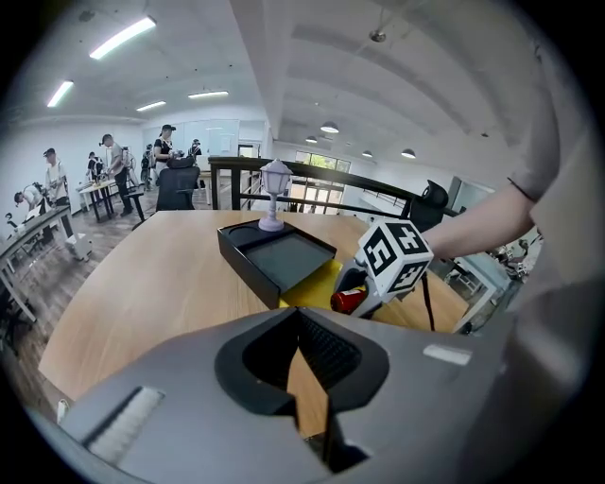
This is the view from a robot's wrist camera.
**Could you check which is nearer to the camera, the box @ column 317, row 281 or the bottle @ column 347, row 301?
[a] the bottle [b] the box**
a

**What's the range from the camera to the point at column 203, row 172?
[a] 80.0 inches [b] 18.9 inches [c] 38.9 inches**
a

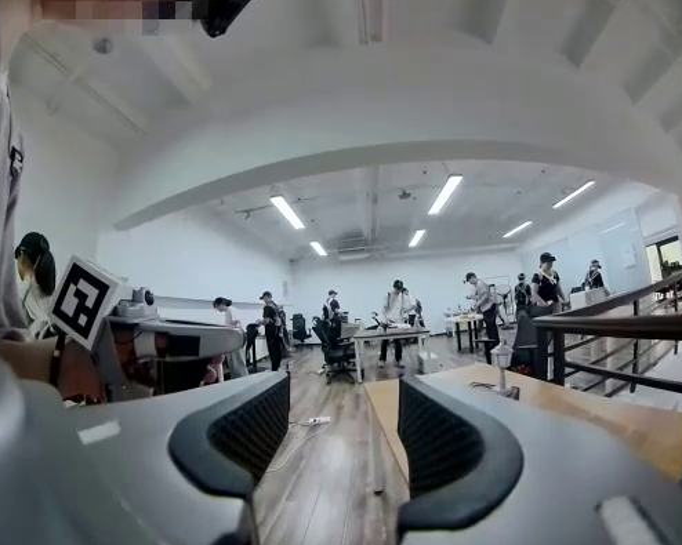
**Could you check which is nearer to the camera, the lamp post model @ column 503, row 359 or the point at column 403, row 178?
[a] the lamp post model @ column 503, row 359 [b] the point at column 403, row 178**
a

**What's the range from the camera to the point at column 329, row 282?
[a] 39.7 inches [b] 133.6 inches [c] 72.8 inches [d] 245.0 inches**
d

